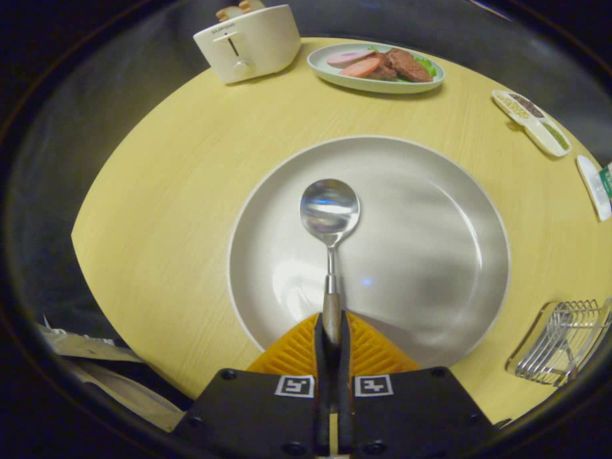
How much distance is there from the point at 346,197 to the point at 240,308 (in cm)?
12.8

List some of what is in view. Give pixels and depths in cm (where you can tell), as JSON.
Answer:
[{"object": "plate", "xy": [437, 253], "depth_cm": 15.3}, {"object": "wire cutlery holder", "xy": [564, 343]}, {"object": "spoon", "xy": [330, 217], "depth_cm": 16.7}]

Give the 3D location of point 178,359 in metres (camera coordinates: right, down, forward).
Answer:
(-0.149, 0.161, 0.168)

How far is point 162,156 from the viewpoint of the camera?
259 millimetres

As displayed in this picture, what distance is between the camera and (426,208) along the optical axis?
0.542ft

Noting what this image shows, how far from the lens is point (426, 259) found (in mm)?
154

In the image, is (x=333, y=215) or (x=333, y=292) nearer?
(x=333, y=292)

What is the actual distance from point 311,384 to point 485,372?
0.656ft

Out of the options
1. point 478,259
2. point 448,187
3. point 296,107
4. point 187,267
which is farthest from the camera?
point 296,107

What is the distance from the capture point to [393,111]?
211 mm

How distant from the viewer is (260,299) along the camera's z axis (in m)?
0.155

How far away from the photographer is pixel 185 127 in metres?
0.271

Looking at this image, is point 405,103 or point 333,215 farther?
point 405,103

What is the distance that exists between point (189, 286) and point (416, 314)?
207 mm

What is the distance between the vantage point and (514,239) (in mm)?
143

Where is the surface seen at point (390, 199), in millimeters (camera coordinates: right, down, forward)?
(71, -29, 173)

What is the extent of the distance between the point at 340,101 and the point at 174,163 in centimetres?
23.5

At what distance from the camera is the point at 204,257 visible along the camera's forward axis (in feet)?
0.638
